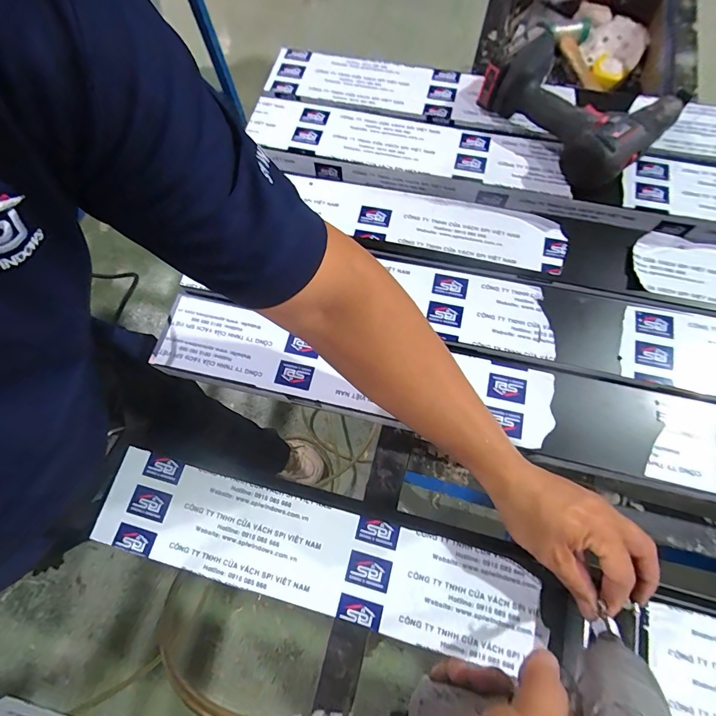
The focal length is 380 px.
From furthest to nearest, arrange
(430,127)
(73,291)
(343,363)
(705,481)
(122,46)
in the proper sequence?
1. (430,127)
2. (705,481)
3. (343,363)
4. (73,291)
5. (122,46)

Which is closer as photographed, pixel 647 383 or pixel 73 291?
pixel 73 291

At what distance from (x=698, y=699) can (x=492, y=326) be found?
39.9 cm

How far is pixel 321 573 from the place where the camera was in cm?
38.9

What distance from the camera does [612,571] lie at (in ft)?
1.045

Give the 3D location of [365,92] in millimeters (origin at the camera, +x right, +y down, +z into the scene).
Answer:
(12, -429, 616)

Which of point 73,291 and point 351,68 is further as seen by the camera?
point 351,68

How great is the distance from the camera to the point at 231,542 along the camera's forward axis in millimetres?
401

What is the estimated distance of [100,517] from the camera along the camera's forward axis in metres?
0.412

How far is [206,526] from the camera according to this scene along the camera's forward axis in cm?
40.7

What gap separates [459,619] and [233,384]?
1.147ft

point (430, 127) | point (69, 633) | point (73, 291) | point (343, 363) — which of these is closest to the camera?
point (73, 291)

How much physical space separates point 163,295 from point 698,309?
1658 millimetres

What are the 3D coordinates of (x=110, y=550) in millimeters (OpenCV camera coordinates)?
(-824, 642, 1265)

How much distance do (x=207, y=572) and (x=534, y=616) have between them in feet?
1.077

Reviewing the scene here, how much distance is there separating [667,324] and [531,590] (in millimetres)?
352

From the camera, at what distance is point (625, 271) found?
0.487m

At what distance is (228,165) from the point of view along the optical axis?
0.741ft

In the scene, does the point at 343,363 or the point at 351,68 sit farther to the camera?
the point at 351,68

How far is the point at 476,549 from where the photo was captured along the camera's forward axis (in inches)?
15.38

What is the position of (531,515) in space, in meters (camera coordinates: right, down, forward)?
(0.151, 0.137, 0.331)

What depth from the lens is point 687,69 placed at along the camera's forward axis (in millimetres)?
669

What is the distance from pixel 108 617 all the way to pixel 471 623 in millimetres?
1329
